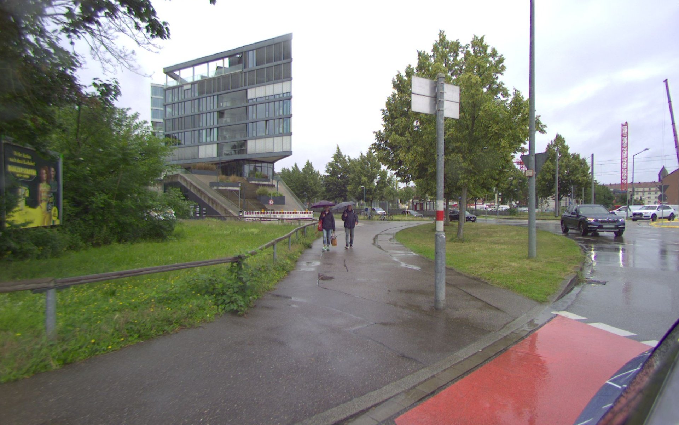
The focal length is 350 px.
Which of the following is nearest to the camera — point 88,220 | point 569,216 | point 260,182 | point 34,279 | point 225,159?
point 34,279

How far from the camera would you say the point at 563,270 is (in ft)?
26.3

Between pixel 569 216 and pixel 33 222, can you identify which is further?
pixel 569 216

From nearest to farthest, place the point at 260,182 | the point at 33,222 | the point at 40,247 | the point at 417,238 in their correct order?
the point at 40,247
the point at 33,222
the point at 417,238
the point at 260,182

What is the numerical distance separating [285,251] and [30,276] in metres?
5.53

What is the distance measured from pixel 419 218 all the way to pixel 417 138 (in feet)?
102

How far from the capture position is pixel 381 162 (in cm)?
2471

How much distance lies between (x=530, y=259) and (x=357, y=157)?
168ft

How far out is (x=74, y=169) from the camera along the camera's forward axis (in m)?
14.4

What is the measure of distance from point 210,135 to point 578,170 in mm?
66982

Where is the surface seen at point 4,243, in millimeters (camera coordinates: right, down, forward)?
(-9276, 943, 9847)

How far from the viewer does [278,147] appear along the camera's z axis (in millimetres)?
58548

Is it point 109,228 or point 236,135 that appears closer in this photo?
point 109,228

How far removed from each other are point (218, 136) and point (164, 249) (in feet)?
187

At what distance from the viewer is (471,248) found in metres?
13.2

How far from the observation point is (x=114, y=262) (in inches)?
380

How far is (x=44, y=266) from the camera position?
876 centimetres

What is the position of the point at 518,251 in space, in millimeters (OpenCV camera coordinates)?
(6011, 1371, 11480)

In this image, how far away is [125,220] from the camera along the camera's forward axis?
14731mm

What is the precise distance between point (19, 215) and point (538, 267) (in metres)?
15.0

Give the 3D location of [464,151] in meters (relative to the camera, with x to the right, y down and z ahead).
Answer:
(5.75, -2.43, 15.58)

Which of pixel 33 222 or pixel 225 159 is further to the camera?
pixel 225 159

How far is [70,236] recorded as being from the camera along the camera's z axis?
513 inches
